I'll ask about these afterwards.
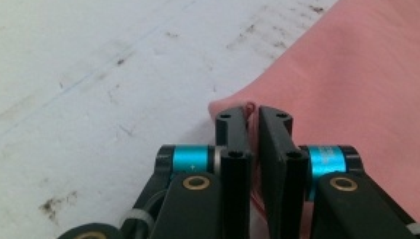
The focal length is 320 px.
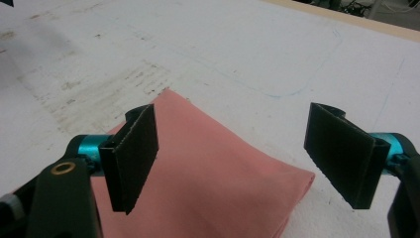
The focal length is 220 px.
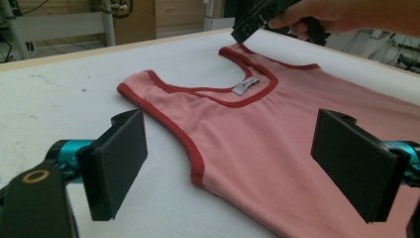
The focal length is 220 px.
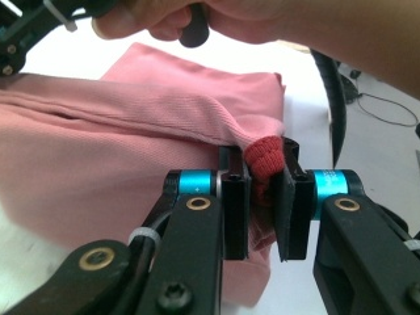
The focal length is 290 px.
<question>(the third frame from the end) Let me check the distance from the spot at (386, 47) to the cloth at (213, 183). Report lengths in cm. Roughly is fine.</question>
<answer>~28 centimetres.</answer>
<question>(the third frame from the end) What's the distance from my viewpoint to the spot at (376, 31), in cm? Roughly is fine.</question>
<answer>~29 centimetres.</answer>
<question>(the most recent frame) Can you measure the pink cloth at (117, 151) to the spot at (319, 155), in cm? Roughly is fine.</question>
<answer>~21 centimetres.</answer>
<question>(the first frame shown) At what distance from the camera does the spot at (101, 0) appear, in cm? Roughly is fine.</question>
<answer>~19 centimetres.</answer>
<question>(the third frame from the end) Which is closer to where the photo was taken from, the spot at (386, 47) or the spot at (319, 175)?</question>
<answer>The spot at (319, 175).</answer>
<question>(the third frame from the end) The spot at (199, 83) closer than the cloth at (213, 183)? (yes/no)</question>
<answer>No.</answer>
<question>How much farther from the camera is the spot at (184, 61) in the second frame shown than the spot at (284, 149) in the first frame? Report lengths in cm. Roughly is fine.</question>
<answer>19 centimetres.</answer>
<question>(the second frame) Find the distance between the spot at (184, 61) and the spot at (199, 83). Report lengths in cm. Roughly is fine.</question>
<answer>~5 centimetres.</answer>
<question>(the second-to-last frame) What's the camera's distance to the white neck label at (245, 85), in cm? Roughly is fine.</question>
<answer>~30 centimetres.</answer>
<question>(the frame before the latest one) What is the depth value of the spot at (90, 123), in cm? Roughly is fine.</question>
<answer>~19 centimetres.</answer>
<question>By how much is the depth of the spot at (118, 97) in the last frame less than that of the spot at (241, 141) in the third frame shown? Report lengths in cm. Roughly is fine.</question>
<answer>8 centimetres.</answer>
